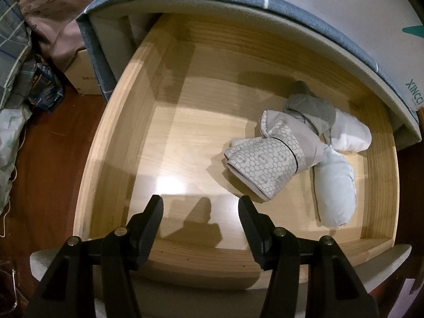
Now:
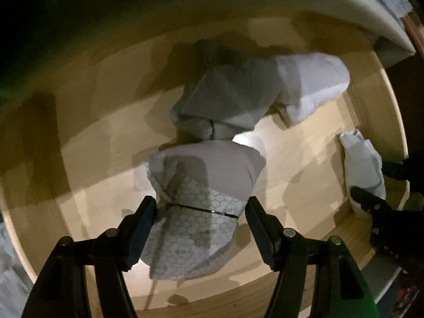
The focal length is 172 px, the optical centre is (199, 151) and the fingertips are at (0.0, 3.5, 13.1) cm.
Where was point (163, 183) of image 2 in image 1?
[268, 125]
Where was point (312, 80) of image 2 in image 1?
[350, 127]
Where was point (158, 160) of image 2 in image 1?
[274, 113]
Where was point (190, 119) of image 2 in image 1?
[293, 111]
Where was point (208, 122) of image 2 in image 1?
[302, 117]
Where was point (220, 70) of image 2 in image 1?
[312, 98]
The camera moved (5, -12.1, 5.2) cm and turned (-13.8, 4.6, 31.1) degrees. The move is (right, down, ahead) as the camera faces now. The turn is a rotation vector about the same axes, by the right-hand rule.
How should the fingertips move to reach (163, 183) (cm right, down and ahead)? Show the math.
Same point in image 1: (268, 125)
Lens distortion: small
Without the rotation = (268, 125) rotated by (13.8, -4.6, -31.1) degrees = (222, 52)
Disparity in y = 52 − 183 = -131 px
Pixels from centre = 52 − 151 = -99 px
Depth = (focal length × move down − pixels from centre × move ahead) / disparity = (172 × (-12.1) − (-99) × 5.2) / (-131) = (-2081.2 − (-514.8)) / (-131) = -1566.4 / (-131) = 12.0 cm
Right of the camera = (x − centre x) × depth / focal length = (163 − 199) × 12.0 / 172 = -2.5 cm
Down from the camera = (y − centre y) × depth / focal length = (183 − 151) × 12.0 / 172 = 2.2 cm
From the fingertips = (right, down, depth) − fingertips = (-2.5, 2.2, 12.0) − (0.0, 3.5, 13.1) = (-2.5, -1.3, -1.1) cm
Would closing now pinch that exact spot? maybe
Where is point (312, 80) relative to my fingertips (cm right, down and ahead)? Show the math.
Same point in image 1: (350, 127)
Lens distortion: too large to triangulate
Depth ≈ 11.4 cm
Right of the camera ≈ 9.6 cm
Down from the camera ≈ -6.1 cm
From the fingertips = (right, down, depth) − fingertips = (9.6, -6.1, 11.4) − (0.0, 3.5, 13.1) = (9.6, -9.6, -1.7) cm
Would closing now pinch that exact spot? no
